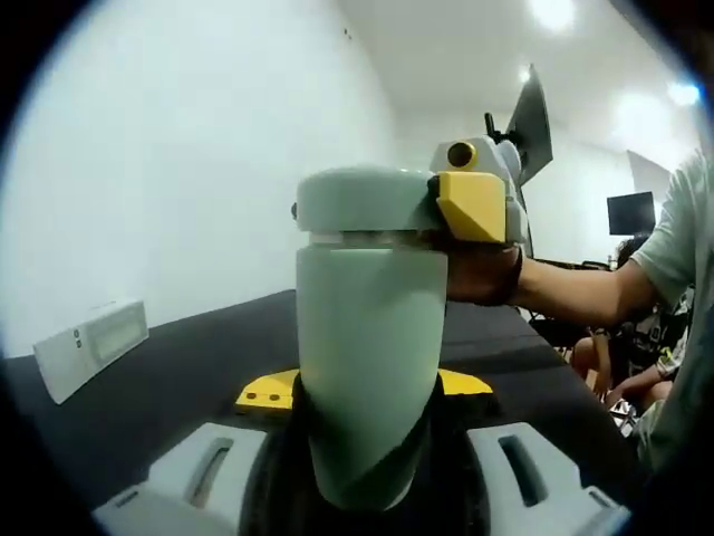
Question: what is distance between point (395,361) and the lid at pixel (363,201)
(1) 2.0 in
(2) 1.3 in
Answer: 1

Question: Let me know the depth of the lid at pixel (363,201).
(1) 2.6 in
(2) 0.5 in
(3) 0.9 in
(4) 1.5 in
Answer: 1

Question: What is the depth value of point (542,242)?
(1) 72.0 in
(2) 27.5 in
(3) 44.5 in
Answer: 1

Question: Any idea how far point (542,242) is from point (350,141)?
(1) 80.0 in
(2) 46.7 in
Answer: 1

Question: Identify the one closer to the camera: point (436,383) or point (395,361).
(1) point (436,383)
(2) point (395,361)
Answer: 2

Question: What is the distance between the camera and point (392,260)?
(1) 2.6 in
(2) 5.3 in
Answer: 1

